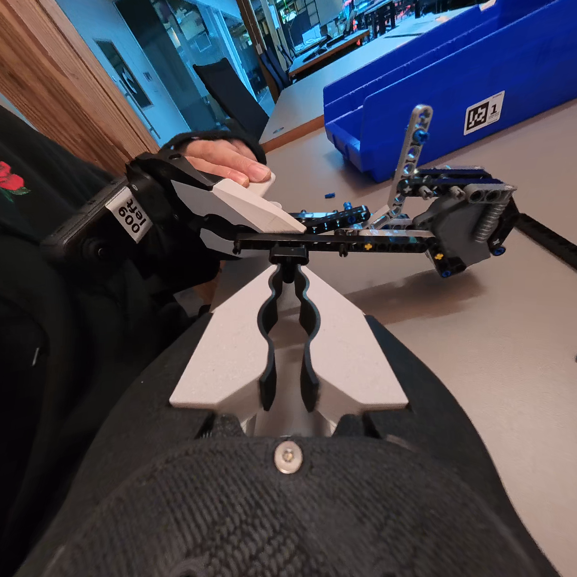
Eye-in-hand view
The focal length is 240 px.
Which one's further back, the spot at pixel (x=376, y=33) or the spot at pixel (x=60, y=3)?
spot at pixel (x=376, y=33)
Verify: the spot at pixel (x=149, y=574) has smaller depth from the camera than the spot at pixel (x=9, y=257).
yes
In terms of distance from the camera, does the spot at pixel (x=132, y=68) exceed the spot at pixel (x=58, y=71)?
yes
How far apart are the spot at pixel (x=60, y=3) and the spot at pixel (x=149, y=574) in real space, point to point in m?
4.891
